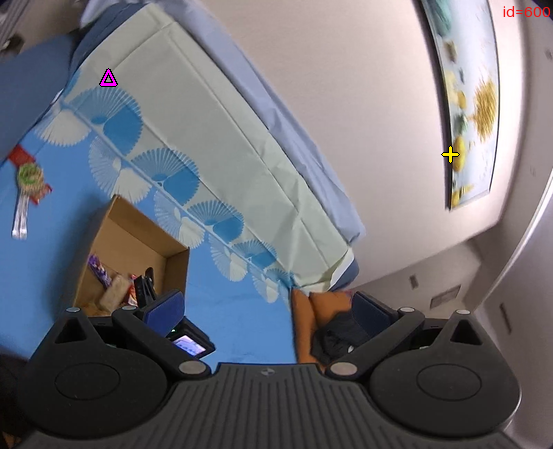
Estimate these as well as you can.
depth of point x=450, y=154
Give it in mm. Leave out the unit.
1125
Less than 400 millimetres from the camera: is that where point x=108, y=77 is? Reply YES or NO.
NO
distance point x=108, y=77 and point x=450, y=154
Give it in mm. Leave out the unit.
1535
